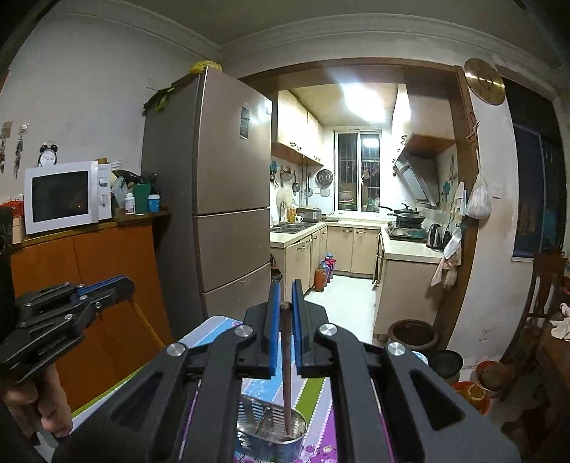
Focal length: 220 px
Operator: Which one is farther, camera-wise: the point at [204, 127] or the point at [261, 156]?
Robot: the point at [261, 156]
Operator: Which one is farther, camera-wise: the point at [332, 154] or the point at [188, 271]?
Robot: the point at [332, 154]
Operator: Which one is farther, camera-wise: the point at [259, 176] or the point at [231, 88]?
Robot: the point at [259, 176]
Operator: From the camera, how far is the point at [127, 91]?
Robot: approximately 84.7 centimeters
Operator: How much is the distance from the point at [127, 91] to the point at [332, 154]?
Robot: approximately 306.0 centimeters
